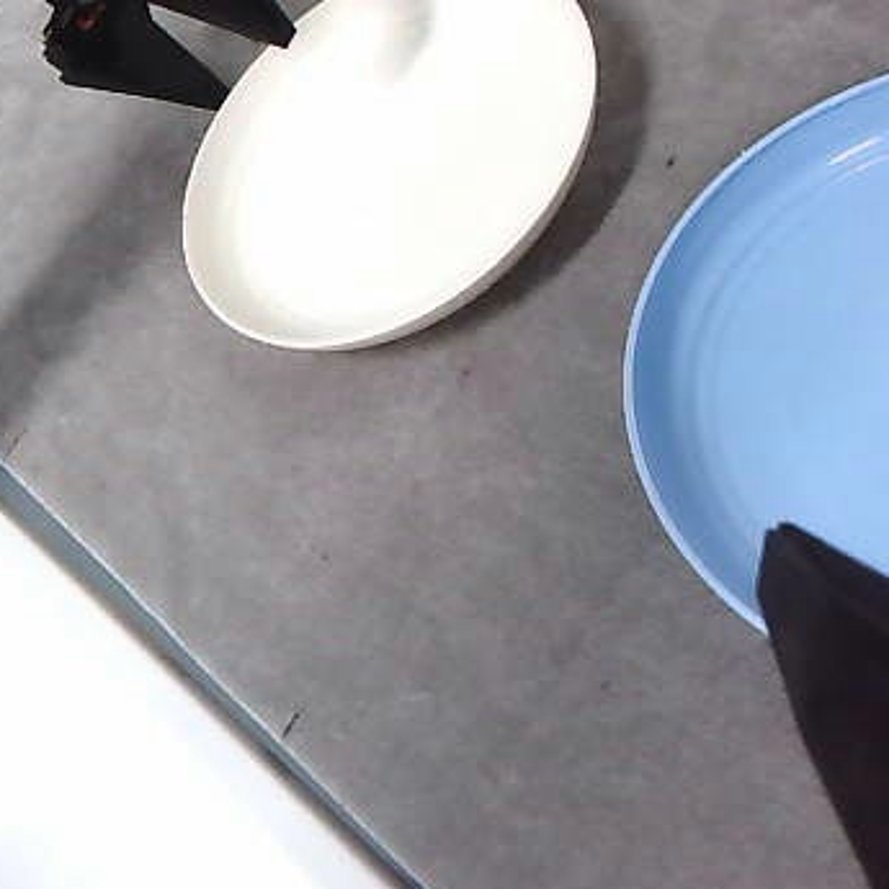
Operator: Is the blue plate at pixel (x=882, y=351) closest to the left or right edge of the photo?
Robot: right
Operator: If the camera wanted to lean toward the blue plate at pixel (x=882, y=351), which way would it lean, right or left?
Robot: right
